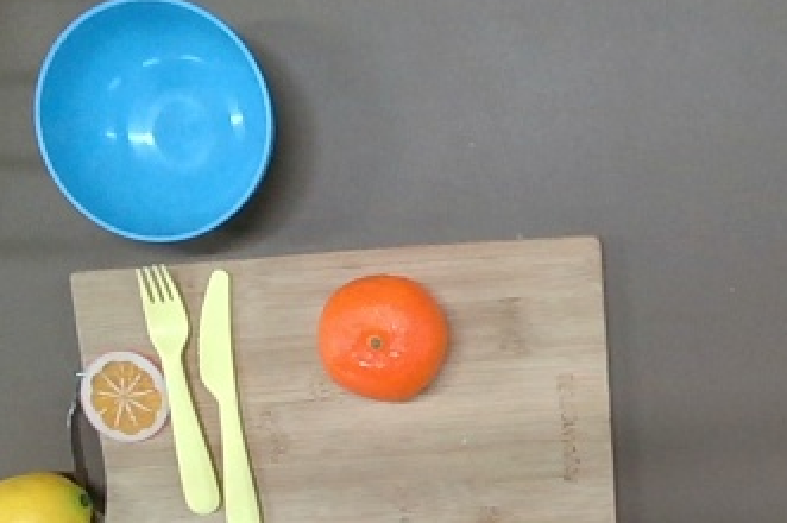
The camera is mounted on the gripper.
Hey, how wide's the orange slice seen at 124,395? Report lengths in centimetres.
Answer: 5.5 centimeters
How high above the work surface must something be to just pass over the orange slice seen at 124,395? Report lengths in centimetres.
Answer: 1.8 centimeters
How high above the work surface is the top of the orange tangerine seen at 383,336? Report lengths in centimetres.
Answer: 7.0 centimeters
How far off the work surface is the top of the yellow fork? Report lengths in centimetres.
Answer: 2.0 centimeters
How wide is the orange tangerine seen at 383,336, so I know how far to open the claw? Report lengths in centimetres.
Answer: 7.4 centimeters
